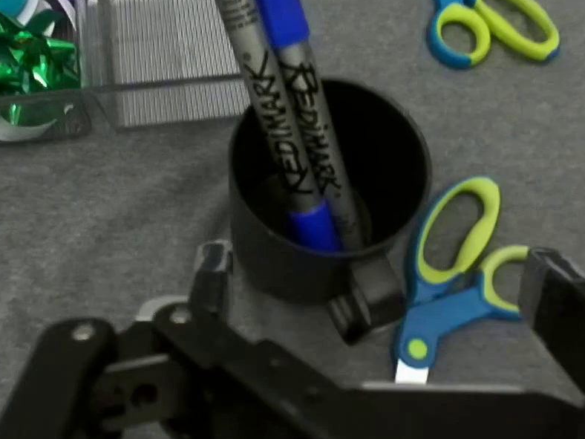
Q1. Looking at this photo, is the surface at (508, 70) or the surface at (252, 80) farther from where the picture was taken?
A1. the surface at (508, 70)

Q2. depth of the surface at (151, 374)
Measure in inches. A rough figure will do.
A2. 4 in

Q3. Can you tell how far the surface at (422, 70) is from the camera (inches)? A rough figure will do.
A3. 15 in

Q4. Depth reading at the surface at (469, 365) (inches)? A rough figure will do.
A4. 12 in

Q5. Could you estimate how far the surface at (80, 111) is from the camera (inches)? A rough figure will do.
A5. 12 in

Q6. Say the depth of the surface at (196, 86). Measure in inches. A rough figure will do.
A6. 12 in

